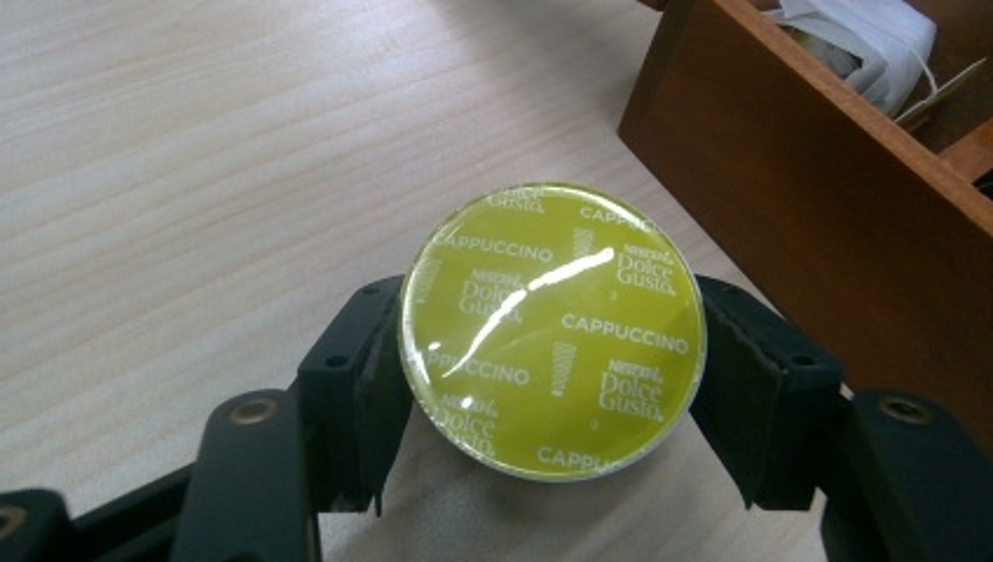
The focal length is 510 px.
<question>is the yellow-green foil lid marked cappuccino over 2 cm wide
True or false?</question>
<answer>True.</answer>
